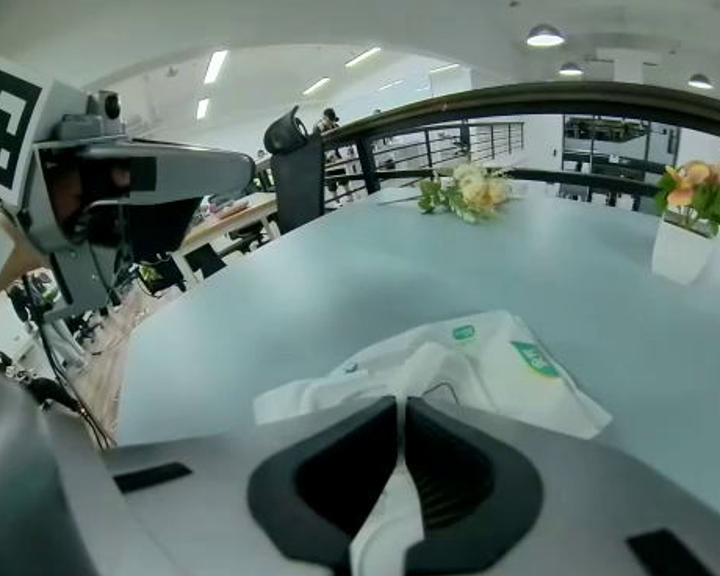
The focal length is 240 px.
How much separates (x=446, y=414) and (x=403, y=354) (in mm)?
57

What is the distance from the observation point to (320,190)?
3.153ft

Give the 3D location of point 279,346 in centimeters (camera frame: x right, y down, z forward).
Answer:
(-8.4, 6.0, 24.2)

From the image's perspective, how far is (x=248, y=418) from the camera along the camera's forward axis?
0.178m

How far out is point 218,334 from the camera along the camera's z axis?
29.3 cm

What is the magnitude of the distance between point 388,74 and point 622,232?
6111mm

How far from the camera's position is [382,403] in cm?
9.7

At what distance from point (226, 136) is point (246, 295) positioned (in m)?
6.040

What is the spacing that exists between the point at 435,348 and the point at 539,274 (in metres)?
0.178

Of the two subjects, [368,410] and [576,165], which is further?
[576,165]

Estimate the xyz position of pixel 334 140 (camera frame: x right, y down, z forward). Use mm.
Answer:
(-135, -654, 967)

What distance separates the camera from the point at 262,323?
0.286 meters

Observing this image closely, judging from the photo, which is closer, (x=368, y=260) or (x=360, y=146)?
(x=368, y=260)

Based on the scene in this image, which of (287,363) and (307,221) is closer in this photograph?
(287,363)

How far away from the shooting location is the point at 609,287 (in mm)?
160

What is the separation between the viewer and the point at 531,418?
0.093 m

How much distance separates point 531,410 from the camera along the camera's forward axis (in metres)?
0.091

